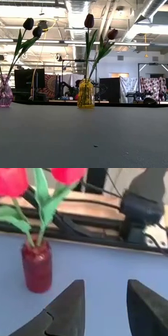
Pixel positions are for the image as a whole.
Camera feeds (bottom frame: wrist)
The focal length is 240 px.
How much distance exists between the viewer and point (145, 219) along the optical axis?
1.618 ft

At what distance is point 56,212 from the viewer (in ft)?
1.67

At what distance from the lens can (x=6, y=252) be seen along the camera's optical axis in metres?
0.53

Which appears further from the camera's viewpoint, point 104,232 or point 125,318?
point 104,232

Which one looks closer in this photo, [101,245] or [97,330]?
[97,330]

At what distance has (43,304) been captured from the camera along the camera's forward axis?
46.4 centimetres

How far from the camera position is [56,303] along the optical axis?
79 millimetres

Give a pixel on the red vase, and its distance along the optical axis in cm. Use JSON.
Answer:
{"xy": [37, 267], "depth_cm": 40.3}

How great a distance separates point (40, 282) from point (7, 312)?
0.274 ft

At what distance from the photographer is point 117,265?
53.5cm

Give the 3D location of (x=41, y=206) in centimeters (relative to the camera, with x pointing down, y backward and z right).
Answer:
(-5.7, -29.6, -5.3)

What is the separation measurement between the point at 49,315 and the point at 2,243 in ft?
1.65

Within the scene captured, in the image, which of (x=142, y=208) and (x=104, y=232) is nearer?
(x=142, y=208)

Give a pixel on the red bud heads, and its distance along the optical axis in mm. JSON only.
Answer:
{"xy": [6, 170], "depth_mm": 236}

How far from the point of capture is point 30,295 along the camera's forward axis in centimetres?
47.4

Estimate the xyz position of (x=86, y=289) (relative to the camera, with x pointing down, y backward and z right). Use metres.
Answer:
(0.078, -0.494, 0.005)

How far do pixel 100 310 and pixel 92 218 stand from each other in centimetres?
23.5

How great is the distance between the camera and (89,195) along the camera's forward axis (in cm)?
65.4

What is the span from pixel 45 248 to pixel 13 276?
140 millimetres
